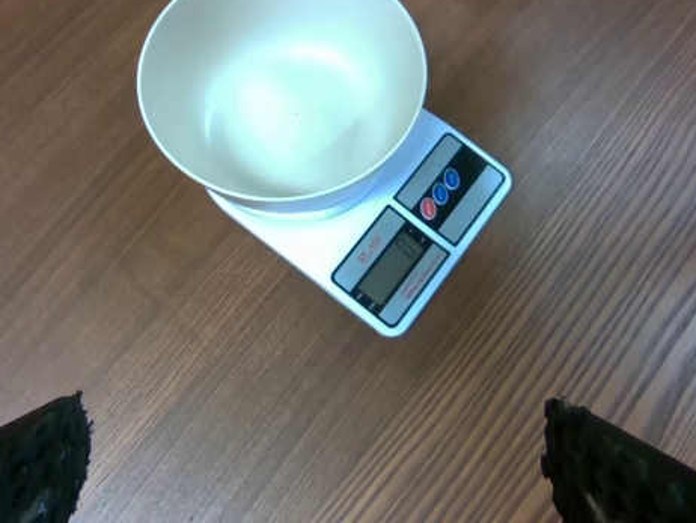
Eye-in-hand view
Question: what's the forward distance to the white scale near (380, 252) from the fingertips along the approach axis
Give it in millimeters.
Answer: Approx. 232 millimeters.

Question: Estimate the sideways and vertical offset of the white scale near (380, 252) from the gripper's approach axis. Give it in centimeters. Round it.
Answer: The gripper should go 4 centimeters right and 8 centimeters down.

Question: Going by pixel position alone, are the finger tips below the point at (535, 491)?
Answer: No.

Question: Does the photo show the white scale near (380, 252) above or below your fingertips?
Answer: The white scale near (380, 252) appears above the fingertips in the photo.

